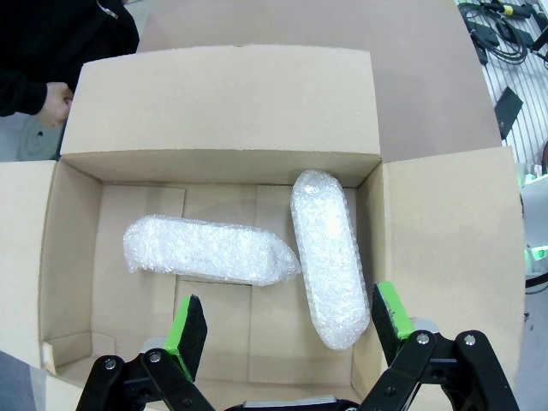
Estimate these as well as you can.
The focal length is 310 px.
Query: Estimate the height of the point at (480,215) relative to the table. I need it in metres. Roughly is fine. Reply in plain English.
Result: It's 0.15 m up.
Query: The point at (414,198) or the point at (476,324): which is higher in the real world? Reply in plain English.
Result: It's the point at (476,324).
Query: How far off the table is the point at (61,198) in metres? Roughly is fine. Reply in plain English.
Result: It's 0.08 m up.
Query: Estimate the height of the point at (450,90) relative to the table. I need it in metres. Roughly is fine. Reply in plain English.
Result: Its height is 0.00 m.
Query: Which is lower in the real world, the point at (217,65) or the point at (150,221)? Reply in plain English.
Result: It's the point at (150,221).
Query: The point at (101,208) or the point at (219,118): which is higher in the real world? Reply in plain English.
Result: The point at (219,118) is higher.
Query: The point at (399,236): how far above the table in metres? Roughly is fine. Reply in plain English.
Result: It's 0.11 m up.
